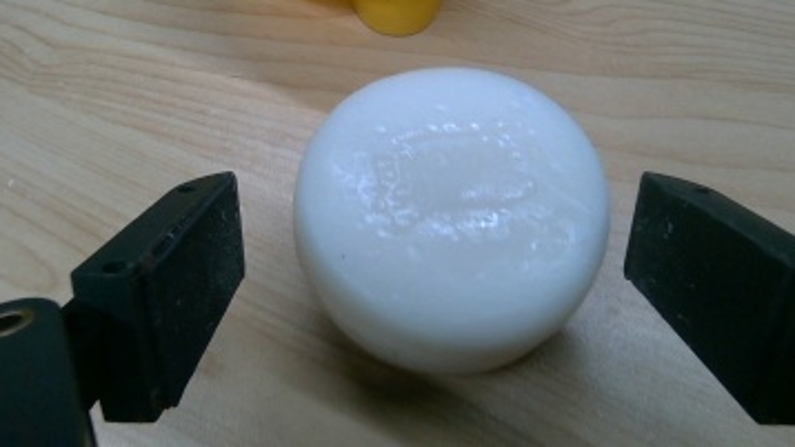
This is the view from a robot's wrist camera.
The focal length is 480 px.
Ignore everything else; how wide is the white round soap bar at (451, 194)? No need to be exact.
About 2in.
